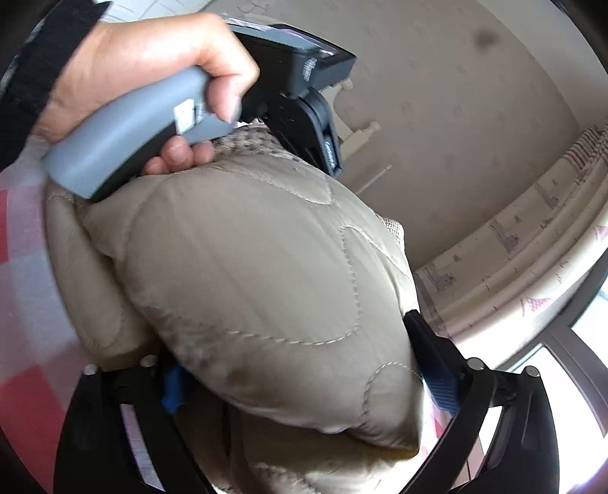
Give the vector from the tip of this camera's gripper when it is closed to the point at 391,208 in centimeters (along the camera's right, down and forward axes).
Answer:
(46.7, -27.4, 107.3)

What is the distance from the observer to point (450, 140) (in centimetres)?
102.0

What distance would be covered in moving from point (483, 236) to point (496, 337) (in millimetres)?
576

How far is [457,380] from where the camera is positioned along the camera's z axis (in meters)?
0.057

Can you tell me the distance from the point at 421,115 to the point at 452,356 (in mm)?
1382

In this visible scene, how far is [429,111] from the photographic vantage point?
1011 mm

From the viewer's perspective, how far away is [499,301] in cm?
52.3

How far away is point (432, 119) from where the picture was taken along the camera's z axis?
1.019 meters

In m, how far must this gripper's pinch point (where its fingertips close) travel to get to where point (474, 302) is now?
0.807

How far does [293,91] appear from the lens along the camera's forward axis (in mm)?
108

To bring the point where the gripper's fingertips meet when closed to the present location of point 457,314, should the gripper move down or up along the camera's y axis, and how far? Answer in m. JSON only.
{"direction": "down", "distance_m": 0.182}

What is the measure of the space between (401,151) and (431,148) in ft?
0.594

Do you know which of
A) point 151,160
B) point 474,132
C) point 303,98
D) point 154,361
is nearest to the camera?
point 154,361

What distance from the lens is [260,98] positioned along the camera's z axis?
120 millimetres

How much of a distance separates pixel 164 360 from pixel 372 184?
4.157 feet

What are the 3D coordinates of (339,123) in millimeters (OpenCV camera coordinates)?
(186, -692, 1127)

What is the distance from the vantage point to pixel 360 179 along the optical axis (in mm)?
1208

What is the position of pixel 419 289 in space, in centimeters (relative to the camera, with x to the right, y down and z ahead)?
(51.2, 16.7, 95.6)

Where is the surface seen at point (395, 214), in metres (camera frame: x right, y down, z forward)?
(0.493, -0.205, 1.205)

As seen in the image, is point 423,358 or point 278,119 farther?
point 278,119

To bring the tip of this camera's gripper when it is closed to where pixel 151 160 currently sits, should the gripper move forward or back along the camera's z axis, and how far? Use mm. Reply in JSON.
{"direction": "back", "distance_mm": 43}

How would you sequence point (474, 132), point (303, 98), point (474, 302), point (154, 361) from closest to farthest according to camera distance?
point (154, 361), point (303, 98), point (474, 302), point (474, 132)

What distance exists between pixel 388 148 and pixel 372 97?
1.037ft

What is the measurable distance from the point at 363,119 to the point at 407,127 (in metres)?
0.248

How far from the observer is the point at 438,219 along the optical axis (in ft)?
3.766

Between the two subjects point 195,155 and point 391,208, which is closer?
point 195,155

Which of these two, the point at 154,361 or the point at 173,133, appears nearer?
the point at 154,361
